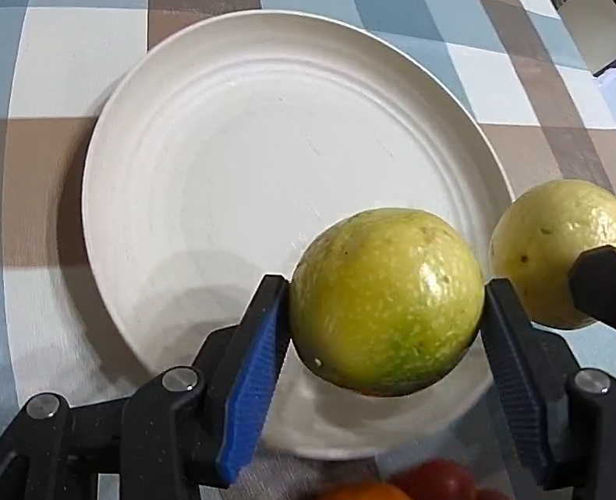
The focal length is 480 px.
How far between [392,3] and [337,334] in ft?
0.861

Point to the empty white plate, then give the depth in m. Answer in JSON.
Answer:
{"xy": [260, 144], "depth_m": 0.208}

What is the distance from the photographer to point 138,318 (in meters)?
0.152

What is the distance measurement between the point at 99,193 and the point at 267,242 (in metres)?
0.071

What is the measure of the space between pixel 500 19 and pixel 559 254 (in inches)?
11.31

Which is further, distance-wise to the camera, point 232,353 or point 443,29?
point 443,29

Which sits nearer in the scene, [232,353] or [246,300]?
[232,353]

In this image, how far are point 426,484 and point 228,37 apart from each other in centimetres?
20.5

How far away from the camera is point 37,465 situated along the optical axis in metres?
0.066

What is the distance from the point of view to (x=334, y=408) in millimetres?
180

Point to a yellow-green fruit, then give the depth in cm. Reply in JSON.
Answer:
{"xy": [386, 300], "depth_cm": 9.9}

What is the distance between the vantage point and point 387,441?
165 mm

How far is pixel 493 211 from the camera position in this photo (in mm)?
231

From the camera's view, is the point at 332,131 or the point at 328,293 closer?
the point at 328,293

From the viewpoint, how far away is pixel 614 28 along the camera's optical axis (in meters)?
0.940

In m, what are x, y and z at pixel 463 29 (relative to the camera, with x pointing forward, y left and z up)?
(0.308, -0.111, 0.159)

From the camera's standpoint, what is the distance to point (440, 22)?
30.0 cm

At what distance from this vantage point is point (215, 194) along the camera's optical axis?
194mm

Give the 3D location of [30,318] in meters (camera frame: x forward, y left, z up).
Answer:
(0.154, 0.102, -0.029)
